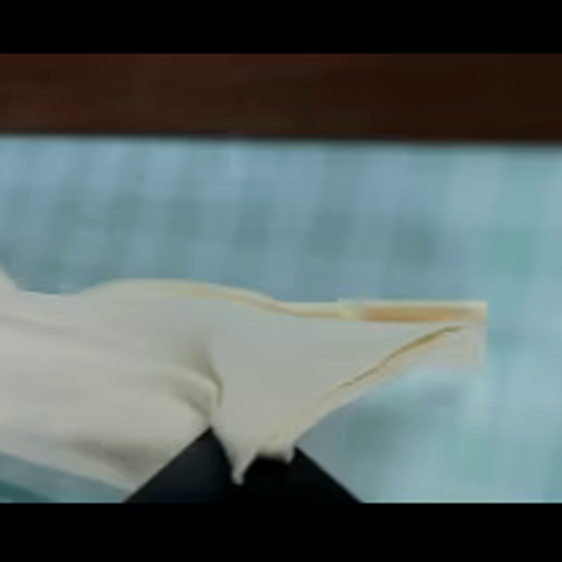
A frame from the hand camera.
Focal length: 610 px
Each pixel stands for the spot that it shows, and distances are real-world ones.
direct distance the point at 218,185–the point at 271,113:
87 mm
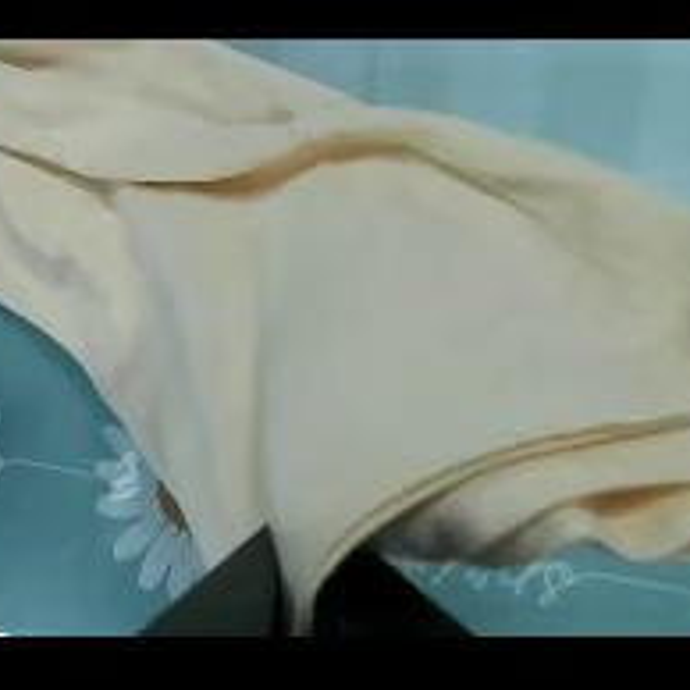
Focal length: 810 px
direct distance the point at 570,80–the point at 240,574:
275 mm
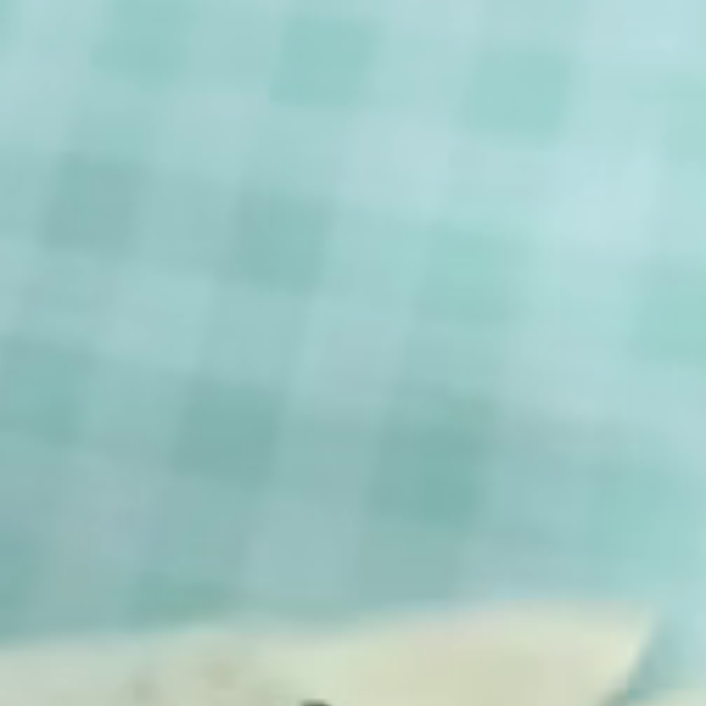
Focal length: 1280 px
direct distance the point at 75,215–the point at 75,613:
161 mm
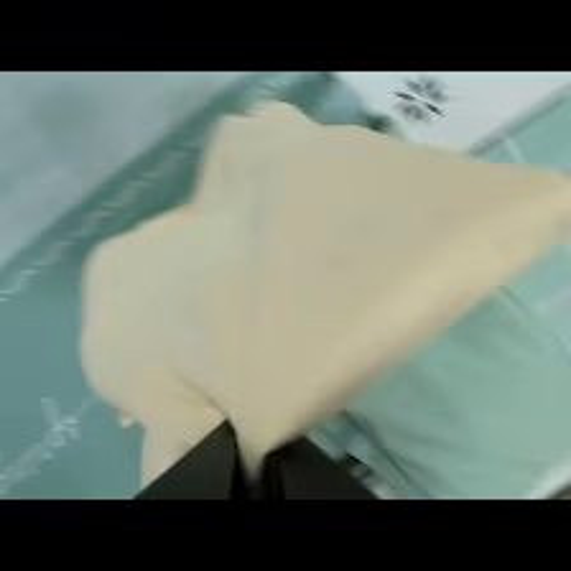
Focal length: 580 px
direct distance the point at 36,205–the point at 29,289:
70 mm
